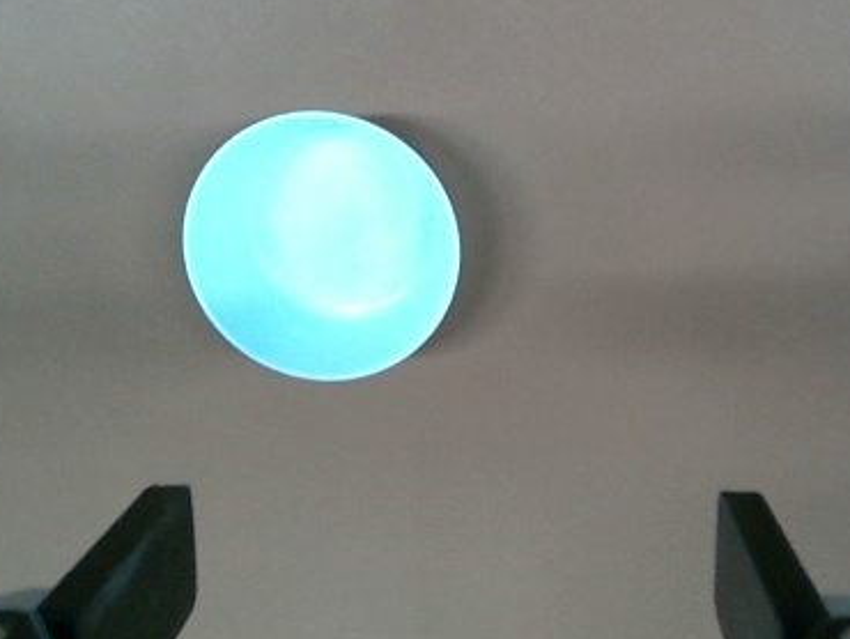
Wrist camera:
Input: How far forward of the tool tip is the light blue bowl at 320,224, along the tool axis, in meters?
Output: About 0.253 meters.
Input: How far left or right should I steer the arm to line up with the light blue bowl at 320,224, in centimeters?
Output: 8.1 centimeters to the left.
